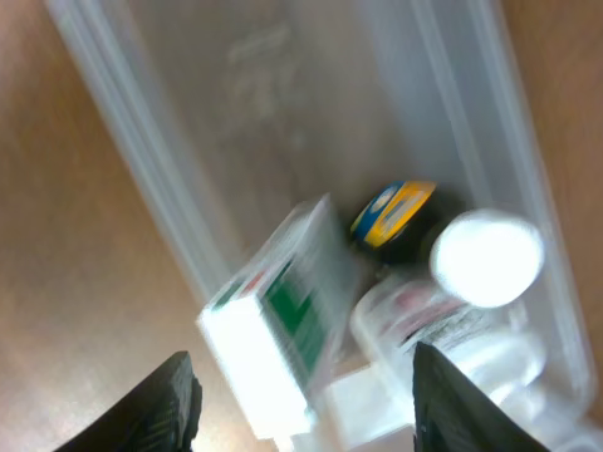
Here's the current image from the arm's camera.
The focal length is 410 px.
Prompt: For this image, is the spot at 371,68 less than 60 cm away from the camera?
Response: yes

Prompt: For this image, is the spot at 371,293 less than 46 cm away from the camera?
Response: yes

Prompt: For this image, is the spot at 555,216 less than 10 cm away from the camera?
Response: no

